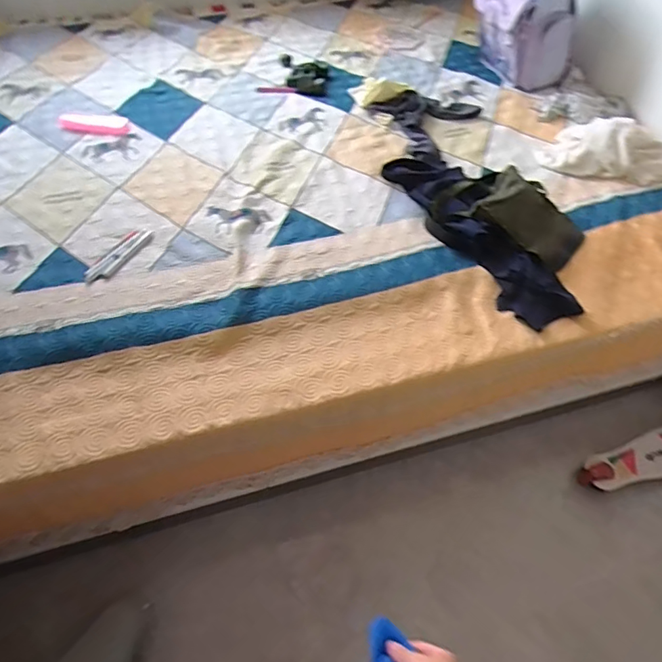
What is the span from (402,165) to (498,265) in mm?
398

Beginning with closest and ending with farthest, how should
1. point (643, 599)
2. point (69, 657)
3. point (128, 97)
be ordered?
point (69, 657) < point (643, 599) < point (128, 97)

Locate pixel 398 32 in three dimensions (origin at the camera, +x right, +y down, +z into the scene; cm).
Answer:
(25.8, -114.4, 187.4)

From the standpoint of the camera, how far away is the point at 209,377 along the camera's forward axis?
3.234ft

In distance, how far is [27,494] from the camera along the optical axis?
0.88 meters

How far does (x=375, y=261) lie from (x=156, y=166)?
67.3 cm

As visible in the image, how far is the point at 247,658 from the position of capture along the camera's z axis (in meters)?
1.08

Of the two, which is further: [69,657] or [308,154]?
[308,154]

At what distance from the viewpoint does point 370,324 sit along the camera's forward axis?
108.3cm

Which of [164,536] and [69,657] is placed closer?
[69,657]

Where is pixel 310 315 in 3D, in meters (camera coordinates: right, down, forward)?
(-0.044, -0.034, 1.081)

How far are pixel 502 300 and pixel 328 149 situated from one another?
26.59 inches

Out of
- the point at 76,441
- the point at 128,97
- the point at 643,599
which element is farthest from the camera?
the point at 128,97

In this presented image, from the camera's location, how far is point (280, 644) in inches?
43.42

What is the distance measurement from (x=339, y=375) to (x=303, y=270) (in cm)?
27.9

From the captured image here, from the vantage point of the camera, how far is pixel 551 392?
123.4 cm

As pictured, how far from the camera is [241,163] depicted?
1372mm

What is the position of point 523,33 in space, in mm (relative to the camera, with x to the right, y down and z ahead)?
(597, -923, 1519)

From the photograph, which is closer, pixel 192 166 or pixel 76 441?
pixel 76 441

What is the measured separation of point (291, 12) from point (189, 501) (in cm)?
200.6

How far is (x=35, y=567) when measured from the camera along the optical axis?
1.13 m

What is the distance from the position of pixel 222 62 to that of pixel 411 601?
176.0cm

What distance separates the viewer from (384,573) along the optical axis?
1.21 m
